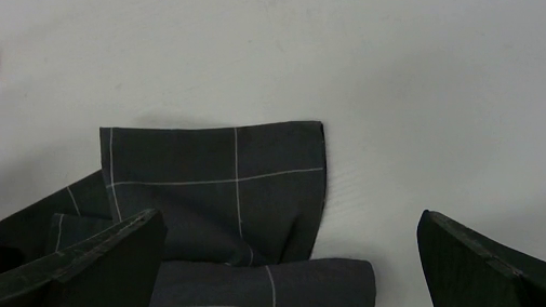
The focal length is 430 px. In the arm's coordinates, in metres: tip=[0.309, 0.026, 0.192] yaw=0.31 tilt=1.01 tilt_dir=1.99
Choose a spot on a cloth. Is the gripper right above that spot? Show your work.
Cloth: at (240, 293)
Going straight down, the gripper lands at: (333, 220)
Offset right in the image ~ -0.052 m
Offset up in the image ~ -0.043 m
Image right, in the arm's axes = (cos(yaw), sin(yaw)) = (cos(0.31), sin(0.31)) = (0.952, 0.305)
Image up, in the arm's axes = (-sin(yaw), cos(yaw)) = (-0.305, 0.952)
Move = offset right * image right + offset up * image up = -0.052 * (0.952, 0.305) + (-0.043) * (-0.305, 0.952) = (-0.036, -0.057) m
Goal = tip + move = (0.309, 0.026) + (-0.036, -0.057) = (0.273, -0.031) m
Length of the move = sqrt((-0.036)**2 + (-0.057)**2) = 0.067 m
Lined up (within 0.02 m)? 0.067 >= 0.02, so no
